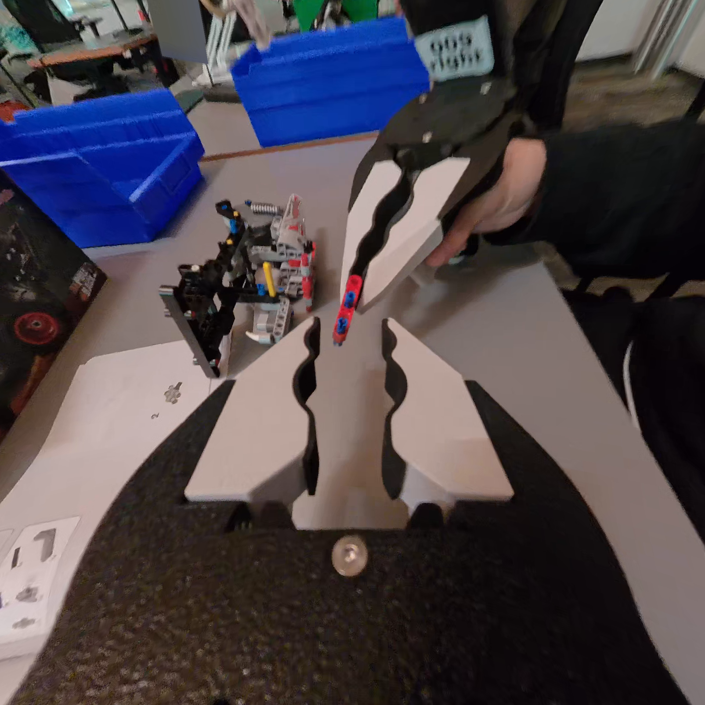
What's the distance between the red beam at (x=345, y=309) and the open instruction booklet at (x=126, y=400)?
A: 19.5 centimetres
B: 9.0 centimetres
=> A
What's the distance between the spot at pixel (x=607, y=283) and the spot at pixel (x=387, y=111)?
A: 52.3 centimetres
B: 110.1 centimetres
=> B
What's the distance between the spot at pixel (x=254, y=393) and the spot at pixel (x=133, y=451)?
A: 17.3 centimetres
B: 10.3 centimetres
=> A
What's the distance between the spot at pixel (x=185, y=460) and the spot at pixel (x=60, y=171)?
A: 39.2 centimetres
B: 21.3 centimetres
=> A
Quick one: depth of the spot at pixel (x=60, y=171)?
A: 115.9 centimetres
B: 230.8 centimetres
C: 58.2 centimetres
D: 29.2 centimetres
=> D
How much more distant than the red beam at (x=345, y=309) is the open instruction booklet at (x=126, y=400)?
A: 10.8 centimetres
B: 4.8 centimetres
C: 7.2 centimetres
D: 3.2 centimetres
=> C
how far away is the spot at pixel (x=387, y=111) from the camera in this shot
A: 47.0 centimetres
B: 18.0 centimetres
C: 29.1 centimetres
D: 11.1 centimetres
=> A
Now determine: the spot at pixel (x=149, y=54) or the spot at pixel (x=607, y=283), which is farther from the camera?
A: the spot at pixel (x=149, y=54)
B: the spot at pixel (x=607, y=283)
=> A
